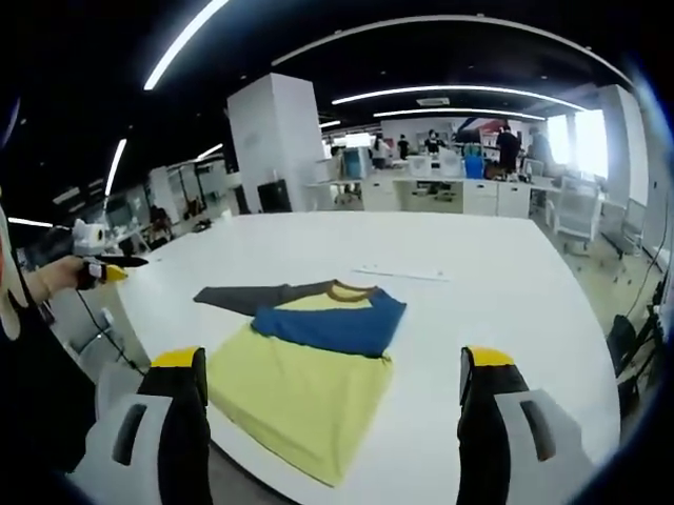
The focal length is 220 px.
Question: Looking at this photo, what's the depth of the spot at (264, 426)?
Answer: 25.6 centimetres

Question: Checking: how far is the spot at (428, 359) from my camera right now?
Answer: 33.5 centimetres

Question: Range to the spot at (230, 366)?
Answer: 37.7 centimetres

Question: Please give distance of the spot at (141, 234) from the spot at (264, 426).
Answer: 605.5 centimetres

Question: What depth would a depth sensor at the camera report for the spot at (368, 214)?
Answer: 116.1 centimetres

